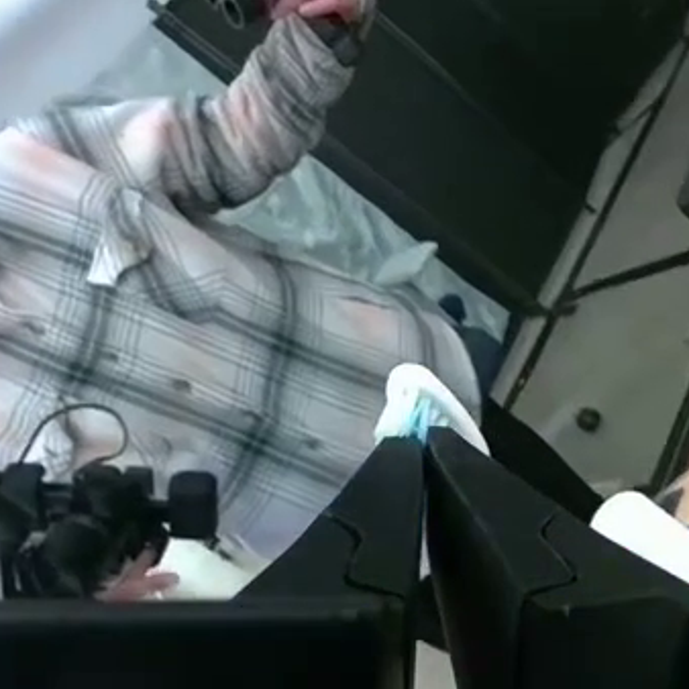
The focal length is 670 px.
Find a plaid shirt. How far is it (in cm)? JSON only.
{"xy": [135, 310], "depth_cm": 66.5}
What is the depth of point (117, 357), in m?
0.658
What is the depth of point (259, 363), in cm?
68.9
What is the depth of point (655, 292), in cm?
204.1
